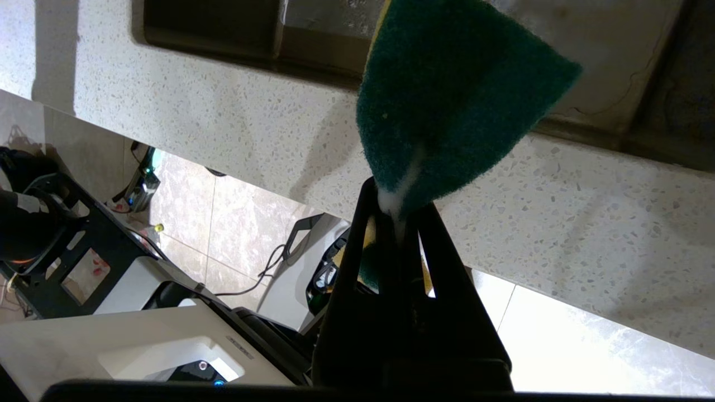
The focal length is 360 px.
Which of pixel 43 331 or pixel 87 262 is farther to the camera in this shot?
pixel 87 262

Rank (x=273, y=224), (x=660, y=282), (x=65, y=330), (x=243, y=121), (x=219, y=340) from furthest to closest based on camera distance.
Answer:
(x=273, y=224) → (x=219, y=340) → (x=243, y=121) → (x=65, y=330) → (x=660, y=282)

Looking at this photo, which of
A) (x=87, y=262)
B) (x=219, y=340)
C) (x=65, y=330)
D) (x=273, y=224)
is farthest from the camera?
(x=273, y=224)

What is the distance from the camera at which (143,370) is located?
11.68 inches

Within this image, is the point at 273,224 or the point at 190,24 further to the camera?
the point at 273,224

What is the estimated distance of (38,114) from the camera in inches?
76.38

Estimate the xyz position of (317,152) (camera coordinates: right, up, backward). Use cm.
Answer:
(-3.4, 4.1, -29.4)

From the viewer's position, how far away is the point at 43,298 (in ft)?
1.53

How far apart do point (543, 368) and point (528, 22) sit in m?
1.02

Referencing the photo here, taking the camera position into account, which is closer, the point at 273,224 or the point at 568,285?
the point at 568,285

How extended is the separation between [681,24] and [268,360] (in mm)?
541

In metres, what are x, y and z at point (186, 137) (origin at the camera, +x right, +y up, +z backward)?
(-0.169, 0.064, -0.354)

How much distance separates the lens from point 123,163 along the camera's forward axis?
5.670ft

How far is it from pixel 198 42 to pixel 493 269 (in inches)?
16.17

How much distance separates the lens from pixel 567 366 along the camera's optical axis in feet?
3.37

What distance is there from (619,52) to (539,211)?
0.812 ft

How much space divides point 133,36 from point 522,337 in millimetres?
1152

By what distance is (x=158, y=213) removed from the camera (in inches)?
65.45

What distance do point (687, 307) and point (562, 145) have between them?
0.12 meters

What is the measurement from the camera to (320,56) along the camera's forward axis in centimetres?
49.5

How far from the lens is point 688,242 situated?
0.20 meters

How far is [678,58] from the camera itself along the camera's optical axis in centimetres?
33.3

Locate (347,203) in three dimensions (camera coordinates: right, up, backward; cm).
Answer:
(-0.9, 0.0, -29.0)
